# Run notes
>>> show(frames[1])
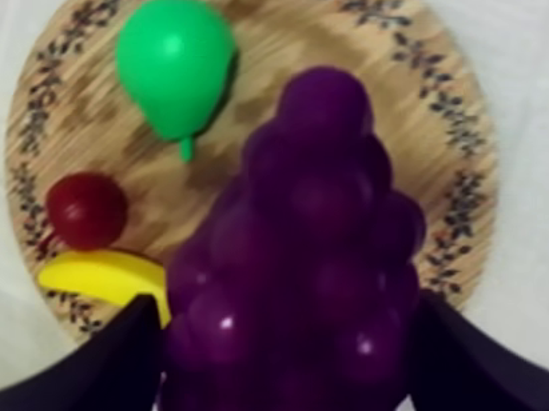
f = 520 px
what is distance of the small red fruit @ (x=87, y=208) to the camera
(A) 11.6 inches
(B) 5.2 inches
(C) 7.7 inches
A
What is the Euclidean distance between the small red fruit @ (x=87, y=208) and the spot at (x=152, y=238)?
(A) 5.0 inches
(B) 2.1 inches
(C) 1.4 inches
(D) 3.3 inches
B
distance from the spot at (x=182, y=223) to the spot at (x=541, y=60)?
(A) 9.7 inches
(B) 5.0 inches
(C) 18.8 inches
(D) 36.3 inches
A
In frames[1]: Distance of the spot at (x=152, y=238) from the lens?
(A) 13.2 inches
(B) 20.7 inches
A
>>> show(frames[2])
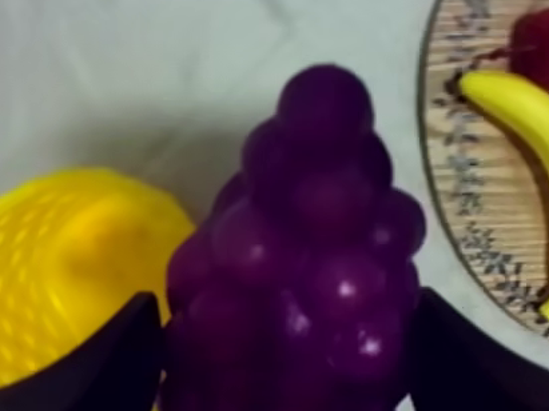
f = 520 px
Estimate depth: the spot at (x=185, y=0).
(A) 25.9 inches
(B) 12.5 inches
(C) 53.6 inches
B
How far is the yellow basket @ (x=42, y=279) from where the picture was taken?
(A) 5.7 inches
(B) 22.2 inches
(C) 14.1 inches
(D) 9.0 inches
C
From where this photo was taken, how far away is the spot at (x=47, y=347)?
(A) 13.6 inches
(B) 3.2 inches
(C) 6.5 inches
A
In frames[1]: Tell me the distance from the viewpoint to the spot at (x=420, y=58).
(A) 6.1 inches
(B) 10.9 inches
B
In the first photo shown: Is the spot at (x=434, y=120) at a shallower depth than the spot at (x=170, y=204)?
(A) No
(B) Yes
B
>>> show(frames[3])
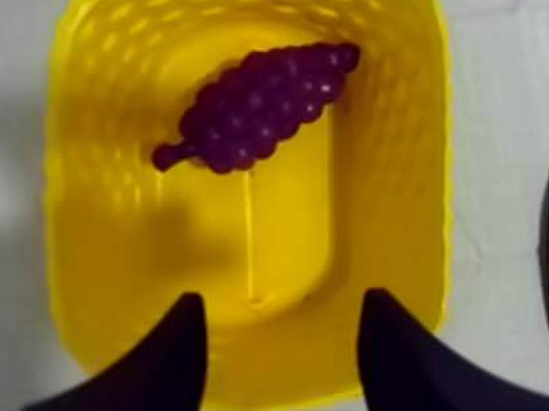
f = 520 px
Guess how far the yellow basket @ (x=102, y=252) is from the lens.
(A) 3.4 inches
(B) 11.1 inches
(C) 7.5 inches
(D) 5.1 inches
B
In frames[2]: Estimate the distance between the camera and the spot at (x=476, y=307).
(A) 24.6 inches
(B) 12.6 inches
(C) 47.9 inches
B
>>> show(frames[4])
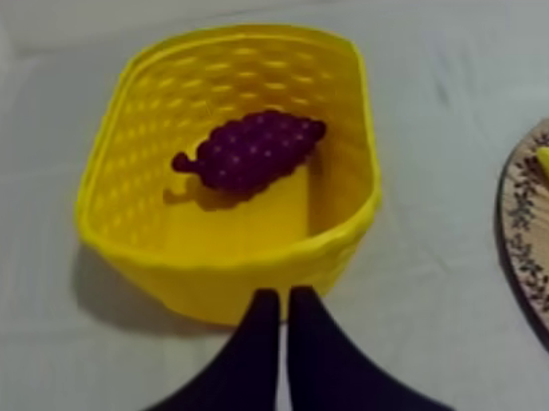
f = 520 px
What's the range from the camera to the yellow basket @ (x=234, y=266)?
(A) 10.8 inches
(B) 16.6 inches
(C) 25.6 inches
A
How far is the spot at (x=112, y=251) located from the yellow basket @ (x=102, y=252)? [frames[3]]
0.5 inches.
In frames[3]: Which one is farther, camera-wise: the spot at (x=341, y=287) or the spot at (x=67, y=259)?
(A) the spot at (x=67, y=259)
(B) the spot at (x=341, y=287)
B
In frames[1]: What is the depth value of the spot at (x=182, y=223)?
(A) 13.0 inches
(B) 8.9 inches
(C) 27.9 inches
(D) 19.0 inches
A
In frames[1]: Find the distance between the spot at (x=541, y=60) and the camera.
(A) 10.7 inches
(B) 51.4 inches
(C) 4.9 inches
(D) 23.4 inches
A
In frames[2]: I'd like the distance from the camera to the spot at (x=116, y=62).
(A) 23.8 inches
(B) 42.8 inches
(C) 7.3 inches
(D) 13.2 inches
D
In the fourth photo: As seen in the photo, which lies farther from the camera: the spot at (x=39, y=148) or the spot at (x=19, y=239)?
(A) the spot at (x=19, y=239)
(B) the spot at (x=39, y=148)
B
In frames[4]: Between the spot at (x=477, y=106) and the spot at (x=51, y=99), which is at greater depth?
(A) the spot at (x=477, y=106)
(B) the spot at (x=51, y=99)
B
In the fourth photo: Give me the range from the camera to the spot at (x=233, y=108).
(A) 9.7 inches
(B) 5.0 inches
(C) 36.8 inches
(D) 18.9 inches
D
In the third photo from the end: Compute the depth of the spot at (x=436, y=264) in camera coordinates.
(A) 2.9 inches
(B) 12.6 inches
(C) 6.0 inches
B
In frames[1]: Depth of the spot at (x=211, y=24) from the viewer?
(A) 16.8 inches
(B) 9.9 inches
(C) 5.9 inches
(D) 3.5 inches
B
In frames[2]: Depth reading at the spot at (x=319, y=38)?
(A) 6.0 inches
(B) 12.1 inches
B
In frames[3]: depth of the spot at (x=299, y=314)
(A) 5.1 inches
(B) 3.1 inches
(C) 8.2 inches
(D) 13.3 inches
D
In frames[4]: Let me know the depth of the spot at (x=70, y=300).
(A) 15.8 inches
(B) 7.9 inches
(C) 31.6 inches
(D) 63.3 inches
A
